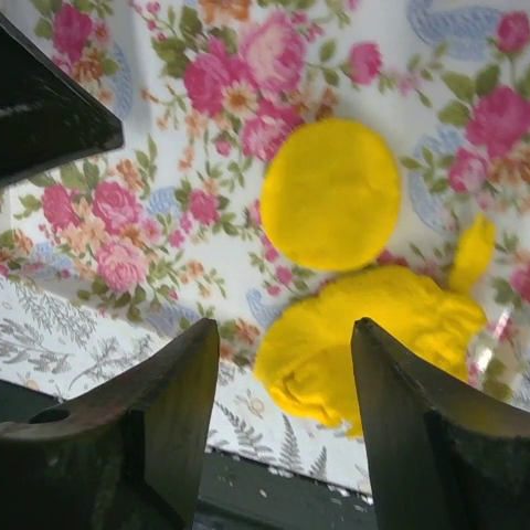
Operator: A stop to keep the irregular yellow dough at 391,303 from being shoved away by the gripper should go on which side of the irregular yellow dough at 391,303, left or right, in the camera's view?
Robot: right
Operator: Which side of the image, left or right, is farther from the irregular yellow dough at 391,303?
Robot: left
